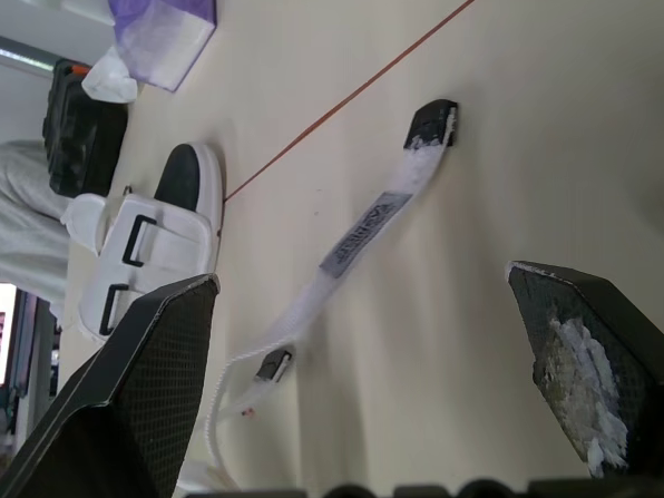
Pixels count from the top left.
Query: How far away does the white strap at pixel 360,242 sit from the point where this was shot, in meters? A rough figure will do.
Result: Around 0.18 m.
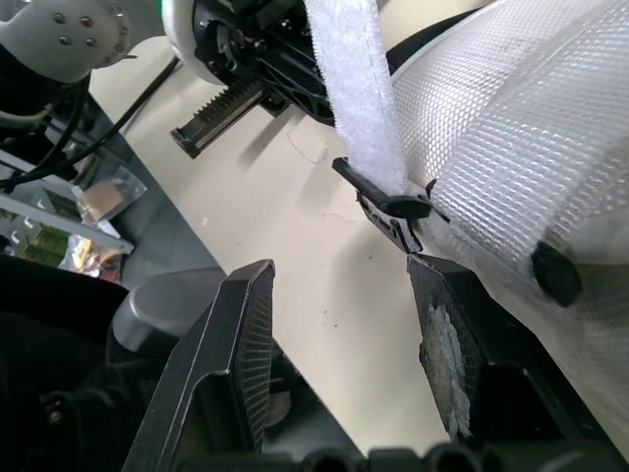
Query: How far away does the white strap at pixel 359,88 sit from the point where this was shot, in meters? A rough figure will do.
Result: Around 0.09 m.
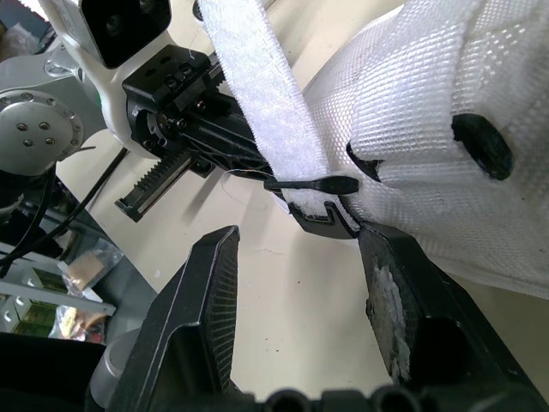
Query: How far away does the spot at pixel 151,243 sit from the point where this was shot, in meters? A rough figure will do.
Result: Around 0.23 m.
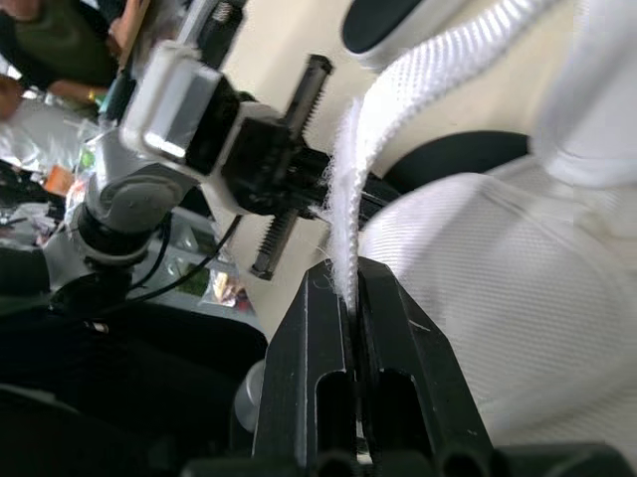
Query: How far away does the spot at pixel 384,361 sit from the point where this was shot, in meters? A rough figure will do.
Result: Around 0.06 m.
